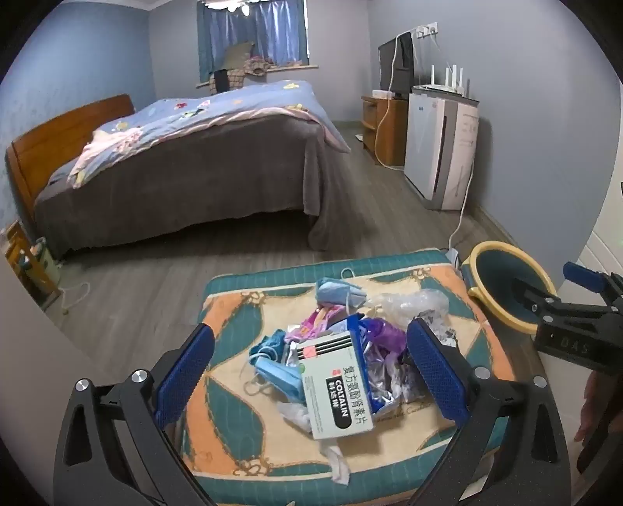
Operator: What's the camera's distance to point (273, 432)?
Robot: 23.4 cm.
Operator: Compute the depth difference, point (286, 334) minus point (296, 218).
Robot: -69.6 cm.
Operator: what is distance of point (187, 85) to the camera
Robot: 236.5 cm.
